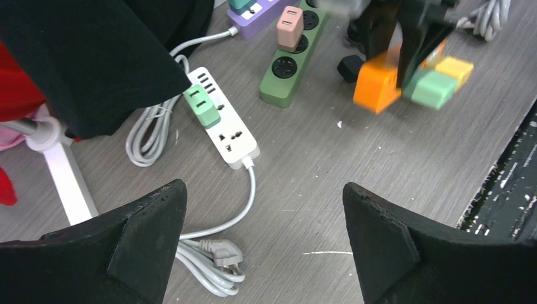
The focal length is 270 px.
Looking at this image, is the plug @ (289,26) to the left of the gripper?
A: Yes
B: No
-> B
In the photo, does the white power strip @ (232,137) need to be moved right or left to come in line with the stationary gripper?
A: left
B: right
-> B
Can you tell me whether moving the gripper 0.2 m forward would leave its fingertips short of the plug?
A: Yes
B: No
-> A
In the wrist camera image, which vertical direction is the plug from the white power strip? Select down or up.
A: down
B: up
-> B
Hey, if I nudge the gripper 0.08 m forward, are the fingertips going to end up past the white power strip?
A: Yes
B: No
-> B
